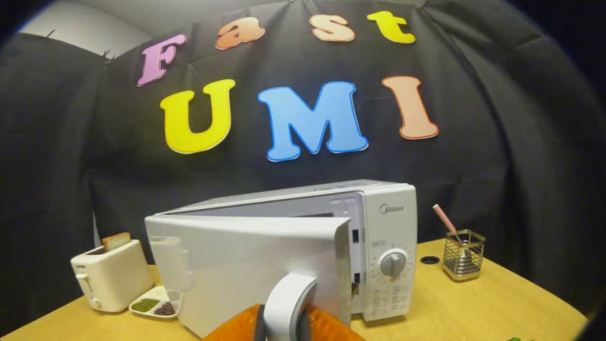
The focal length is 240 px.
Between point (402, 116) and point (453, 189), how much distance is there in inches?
13.17

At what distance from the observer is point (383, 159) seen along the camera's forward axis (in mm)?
751

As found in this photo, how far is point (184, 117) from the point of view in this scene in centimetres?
80.4

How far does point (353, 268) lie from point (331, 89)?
688mm

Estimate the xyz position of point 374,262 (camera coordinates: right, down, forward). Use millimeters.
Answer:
(100, 138, 287)

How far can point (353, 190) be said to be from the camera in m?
0.312

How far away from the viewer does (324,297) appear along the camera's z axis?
119mm

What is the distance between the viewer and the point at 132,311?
1.061 feet

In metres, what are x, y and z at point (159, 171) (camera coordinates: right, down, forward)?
(-0.539, -0.020, 0.780)

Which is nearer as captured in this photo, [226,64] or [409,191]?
[409,191]

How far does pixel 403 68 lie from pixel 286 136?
0.575m

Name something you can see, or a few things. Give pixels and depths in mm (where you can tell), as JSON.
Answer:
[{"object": "white microwave", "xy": [384, 232], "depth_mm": 286}, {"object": "wire holder", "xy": [463, 254]}, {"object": "white toaster", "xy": [110, 276], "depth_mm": 345}, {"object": "small white dish", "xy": [156, 304], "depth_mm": 374}]

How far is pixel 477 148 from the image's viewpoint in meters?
0.675

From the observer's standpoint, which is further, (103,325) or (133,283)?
(133,283)

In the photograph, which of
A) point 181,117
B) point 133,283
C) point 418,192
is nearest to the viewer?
point 133,283

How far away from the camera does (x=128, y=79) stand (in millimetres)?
846

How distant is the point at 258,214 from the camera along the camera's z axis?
12.58 inches

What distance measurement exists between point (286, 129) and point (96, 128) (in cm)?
93.9
